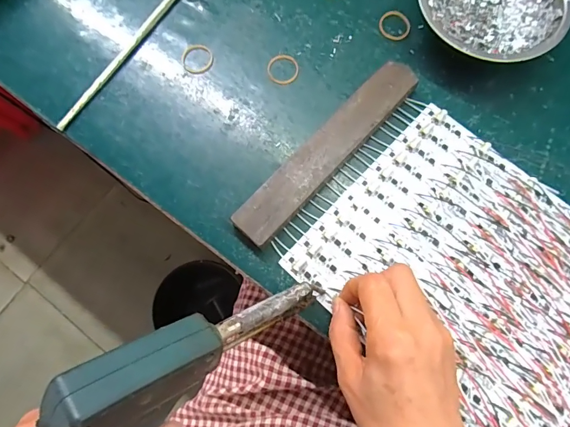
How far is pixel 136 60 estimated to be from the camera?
0.362 m

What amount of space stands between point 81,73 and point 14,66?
0.221ft

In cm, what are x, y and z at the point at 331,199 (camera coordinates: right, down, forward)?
(3.9, -1.2, 32.5)

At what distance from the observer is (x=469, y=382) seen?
0.282 metres

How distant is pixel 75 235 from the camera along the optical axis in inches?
42.07

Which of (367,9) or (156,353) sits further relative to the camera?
(367,9)

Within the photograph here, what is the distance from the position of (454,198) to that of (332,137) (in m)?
0.112

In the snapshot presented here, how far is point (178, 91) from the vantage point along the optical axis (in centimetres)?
35.5

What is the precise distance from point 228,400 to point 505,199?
0.323 metres

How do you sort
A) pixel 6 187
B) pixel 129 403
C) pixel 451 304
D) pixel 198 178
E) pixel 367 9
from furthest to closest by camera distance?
pixel 6 187 → pixel 367 9 → pixel 198 178 → pixel 451 304 → pixel 129 403

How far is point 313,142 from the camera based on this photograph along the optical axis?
1.055 feet

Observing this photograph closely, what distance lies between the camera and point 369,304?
9.58 inches

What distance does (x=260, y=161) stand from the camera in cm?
33.6

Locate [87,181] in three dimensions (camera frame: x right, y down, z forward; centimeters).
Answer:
(-53.1, -8.7, 105.6)

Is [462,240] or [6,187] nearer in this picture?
[462,240]

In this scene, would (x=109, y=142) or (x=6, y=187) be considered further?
(x=6, y=187)

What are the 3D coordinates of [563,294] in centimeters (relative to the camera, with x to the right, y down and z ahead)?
(21.2, 6.2, 29.4)

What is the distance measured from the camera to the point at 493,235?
0.307m

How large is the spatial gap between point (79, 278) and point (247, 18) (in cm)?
94.4

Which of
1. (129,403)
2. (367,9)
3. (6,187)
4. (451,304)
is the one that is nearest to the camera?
(129,403)

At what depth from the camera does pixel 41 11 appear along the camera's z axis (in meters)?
0.377

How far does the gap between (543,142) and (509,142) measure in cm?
3.0

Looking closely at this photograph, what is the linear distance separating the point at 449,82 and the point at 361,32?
3.68 inches
